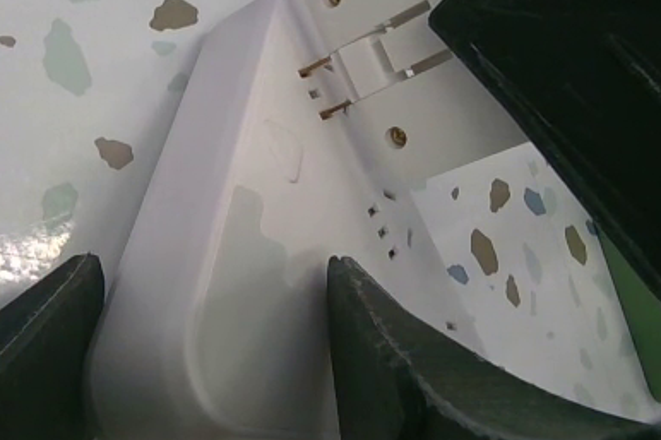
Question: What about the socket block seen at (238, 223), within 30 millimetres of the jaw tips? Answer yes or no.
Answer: Yes.

